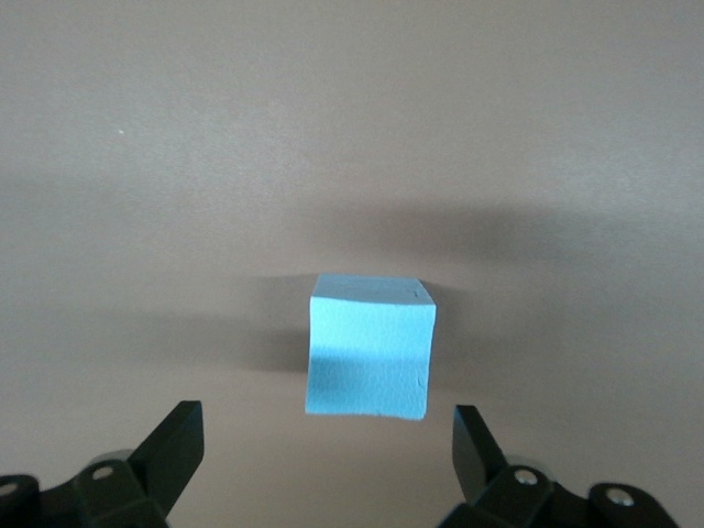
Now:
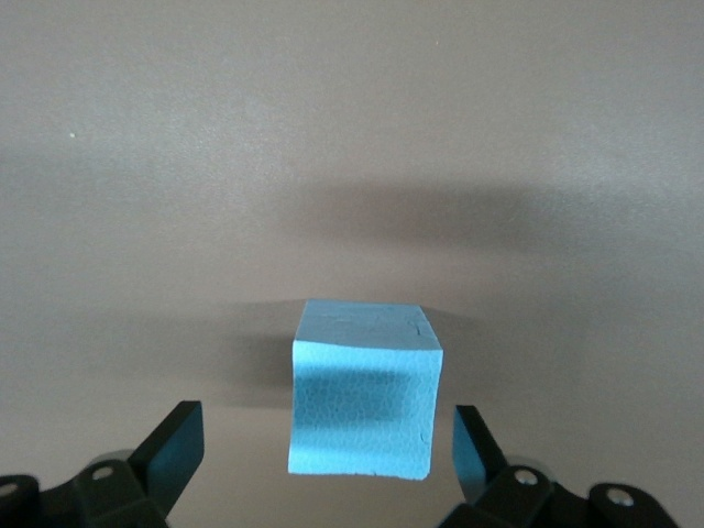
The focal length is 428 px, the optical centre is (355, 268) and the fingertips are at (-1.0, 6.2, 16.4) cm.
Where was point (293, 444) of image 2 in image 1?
[309, 389]
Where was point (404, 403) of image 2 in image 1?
[403, 350]
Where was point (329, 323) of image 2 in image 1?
[340, 288]
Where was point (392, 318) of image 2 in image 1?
[393, 286]
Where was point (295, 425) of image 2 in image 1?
[311, 371]
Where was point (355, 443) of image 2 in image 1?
[362, 387]
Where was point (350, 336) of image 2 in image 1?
[357, 295]
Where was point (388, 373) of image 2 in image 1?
[390, 324]
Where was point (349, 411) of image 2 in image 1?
[358, 357]
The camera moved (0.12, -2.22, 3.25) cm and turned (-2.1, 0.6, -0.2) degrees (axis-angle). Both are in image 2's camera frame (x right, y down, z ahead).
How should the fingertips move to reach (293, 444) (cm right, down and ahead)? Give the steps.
Same point in image 1: (309, 389)
Lens distortion: small
With the camera's turn undone = (309, 389) rotated by (2.1, -0.6, 0.2) degrees = (305, 372)
Disparity in y = 372 - 444 = -72 px
Pixels from centre = 372 - 268 = 104 px
Depth = (focal length * move down - pixels from centre * move ahead) / disparity = (428 * (-2.22) - 104 * 3.25) / (-72) = (-950.16 - 338) / (-72) = -1288.16 / (-72) = 17.9 cm
Right of the camera = (x - centre x) * depth / focal length = (293 - 355) * 17.9 / 428 = -2.6 cm
Down from the camera = (y - centre y) * depth / focal length = (444 - 268) * 17.9 / 428 = 7.4 cm
From the fingertips = (right, down, depth) - fingertips = (-2.6, 7.4, 17.9) - (-1.0, 6.2, 16.4) = (-1.6, 1.2, 1.5) cm
Between the fingers? maybe
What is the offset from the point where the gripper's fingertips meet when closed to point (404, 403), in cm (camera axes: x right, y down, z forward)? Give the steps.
Same point in image 1: (403, 350)
Lens distortion: small
With the camera's turn undone = (403, 350) rotated by (2.1, -0.6, 0.2) degrees = (398, 334)
Disparity in y = 334 - 403 = -69 px
Pixels from centre = 334 - 268 = 66 px
Depth = (focal length * move down - pixels from centre * move ahead) / disparity = (428 * (-2.22) - 66 * 3.25) / (-69) = (-950.16 - 214.5) / (-69) = -1164.66 / (-69) = 16.9 cm
Right of the camera = (x - centre x) * depth / focal length = (404 - 355) * 16.9 / 428 = 1.9 cm
Down from the camera = (y - centre y) * depth / focal length = (403 - 268) * 16.9 / 428 = 5.3 cm
From the fingertips = (right, down, depth) - fingertips = (1.9, 5.3, 16.9) - (-1.0, 6.2, 16.4) = (2.9, -0.9, 0.5) cm
Between the fingers? maybe
